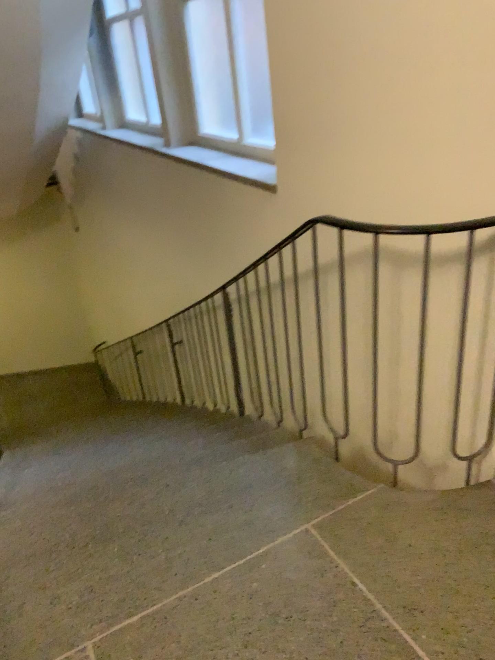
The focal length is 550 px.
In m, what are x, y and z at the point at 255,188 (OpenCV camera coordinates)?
(0.05, -0.71, 2.90)

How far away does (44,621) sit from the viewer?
1.56 metres

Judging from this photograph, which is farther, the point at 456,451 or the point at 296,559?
the point at 456,451

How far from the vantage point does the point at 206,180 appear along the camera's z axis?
3443 mm

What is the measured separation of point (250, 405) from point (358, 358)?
4.44 ft

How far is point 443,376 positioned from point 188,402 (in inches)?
113

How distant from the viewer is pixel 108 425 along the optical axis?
4.52 meters

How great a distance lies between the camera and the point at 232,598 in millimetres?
1562

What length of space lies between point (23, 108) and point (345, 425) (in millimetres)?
3647

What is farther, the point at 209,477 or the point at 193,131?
the point at 193,131

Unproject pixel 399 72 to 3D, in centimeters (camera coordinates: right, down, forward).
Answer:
(49, -79, 175)

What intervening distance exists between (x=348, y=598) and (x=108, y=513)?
0.85 meters

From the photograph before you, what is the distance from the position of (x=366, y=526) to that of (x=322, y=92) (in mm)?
1569

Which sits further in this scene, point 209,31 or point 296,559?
point 209,31

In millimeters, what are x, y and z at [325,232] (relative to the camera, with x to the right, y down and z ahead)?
(318, -368, 2238)

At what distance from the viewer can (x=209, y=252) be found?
12.0 feet

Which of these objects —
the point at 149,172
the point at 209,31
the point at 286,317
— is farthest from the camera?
the point at 149,172

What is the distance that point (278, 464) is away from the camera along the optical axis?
2.07 m

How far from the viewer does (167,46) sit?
3730mm

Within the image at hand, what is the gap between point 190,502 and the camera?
1.90m

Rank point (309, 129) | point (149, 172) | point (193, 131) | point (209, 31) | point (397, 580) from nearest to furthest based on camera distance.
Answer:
point (397, 580) < point (309, 129) < point (209, 31) < point (193, 131) < point (149, 172)

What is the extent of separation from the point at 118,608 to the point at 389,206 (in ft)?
5.10

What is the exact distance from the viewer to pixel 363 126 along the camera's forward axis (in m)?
1.97
